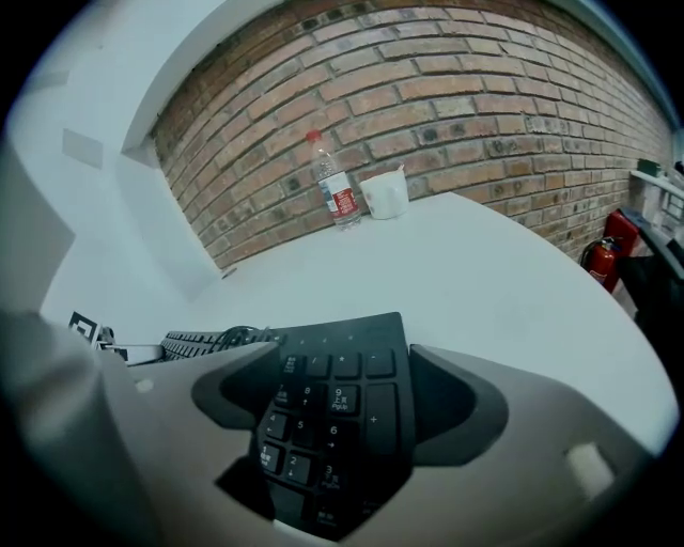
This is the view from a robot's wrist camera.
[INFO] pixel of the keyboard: (x=342, y=370)
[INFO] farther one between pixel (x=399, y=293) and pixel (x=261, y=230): pixel (x=261, y=230)
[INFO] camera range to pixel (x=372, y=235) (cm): 29.4
